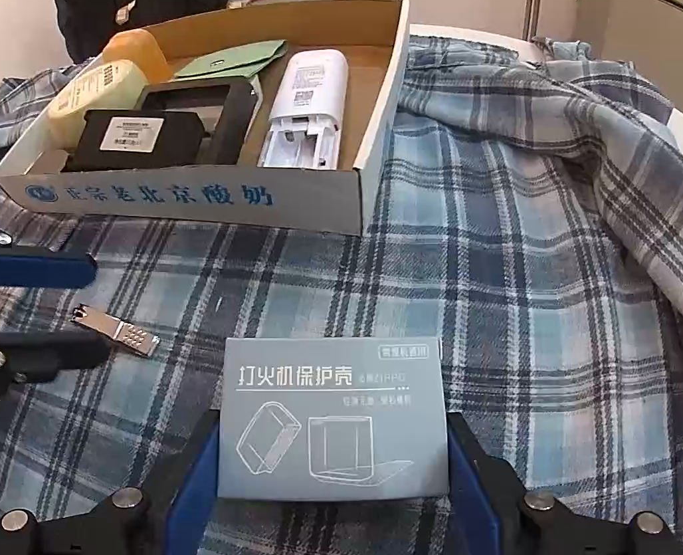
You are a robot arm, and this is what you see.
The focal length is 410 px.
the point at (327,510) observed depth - 4 inches
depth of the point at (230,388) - 4 inches
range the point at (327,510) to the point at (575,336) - 4 inches
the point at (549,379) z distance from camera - 5 inches
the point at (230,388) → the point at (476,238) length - 5 inches
